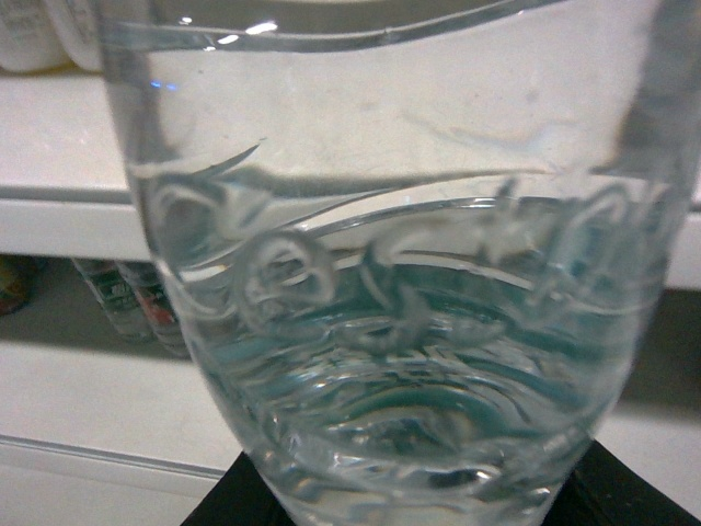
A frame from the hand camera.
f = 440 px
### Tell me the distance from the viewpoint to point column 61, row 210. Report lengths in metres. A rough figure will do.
0.22 metres

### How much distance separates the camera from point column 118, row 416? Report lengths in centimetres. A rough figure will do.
42 centimetres

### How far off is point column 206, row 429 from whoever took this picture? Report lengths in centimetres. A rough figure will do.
41 centimetres

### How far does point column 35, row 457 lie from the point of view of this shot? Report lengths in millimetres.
415 millimetres

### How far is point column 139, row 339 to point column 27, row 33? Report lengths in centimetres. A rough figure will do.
30 centimetres

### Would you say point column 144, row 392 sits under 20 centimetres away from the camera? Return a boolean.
False

